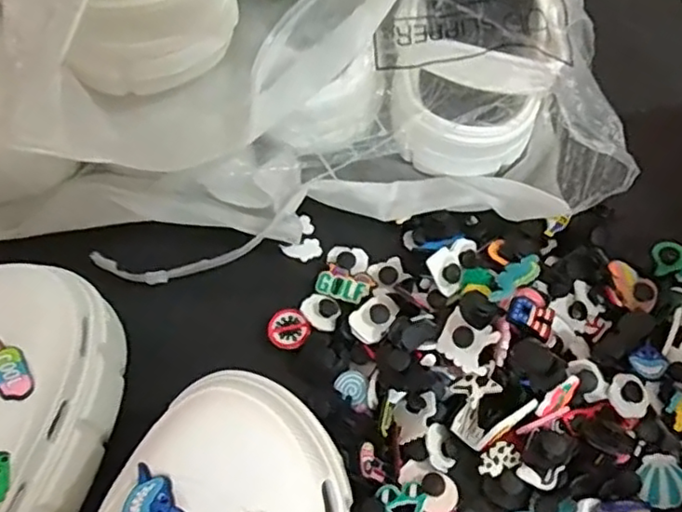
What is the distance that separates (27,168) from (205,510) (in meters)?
0.235

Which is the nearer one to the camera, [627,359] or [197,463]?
[197,463]

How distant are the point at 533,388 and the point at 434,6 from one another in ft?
0.728

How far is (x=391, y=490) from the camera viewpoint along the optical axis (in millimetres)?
321

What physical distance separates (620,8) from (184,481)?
1.588 ft

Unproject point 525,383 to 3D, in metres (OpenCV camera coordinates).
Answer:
(0.096, 0.066, 0.328)

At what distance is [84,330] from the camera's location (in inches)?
12.05

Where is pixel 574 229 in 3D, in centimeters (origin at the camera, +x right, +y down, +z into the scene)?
(14.7, -1.7, 39.5)

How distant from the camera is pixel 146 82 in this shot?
0.319 meters

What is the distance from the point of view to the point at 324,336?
0.362m

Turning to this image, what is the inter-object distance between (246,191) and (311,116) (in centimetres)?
5.8

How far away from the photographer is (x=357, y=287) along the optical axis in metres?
0.377

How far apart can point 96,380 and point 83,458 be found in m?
0.037

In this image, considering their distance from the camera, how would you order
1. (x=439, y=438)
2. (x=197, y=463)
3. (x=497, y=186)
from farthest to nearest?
(x=497, y=186) > (x=439, y=438) > (x=197, y=463)

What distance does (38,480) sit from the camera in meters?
0.282

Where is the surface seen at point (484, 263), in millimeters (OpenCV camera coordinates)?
(87, 5, 380)

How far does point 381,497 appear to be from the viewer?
0.319m

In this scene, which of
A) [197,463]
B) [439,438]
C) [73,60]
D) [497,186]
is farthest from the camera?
[497,186]

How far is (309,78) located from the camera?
0.350 metres

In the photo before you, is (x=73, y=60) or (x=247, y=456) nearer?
(x=247, y=456)

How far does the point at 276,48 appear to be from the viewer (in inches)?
13.83

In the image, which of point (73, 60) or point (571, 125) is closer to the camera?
point (73, 60)

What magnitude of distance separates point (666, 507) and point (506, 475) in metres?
0.078
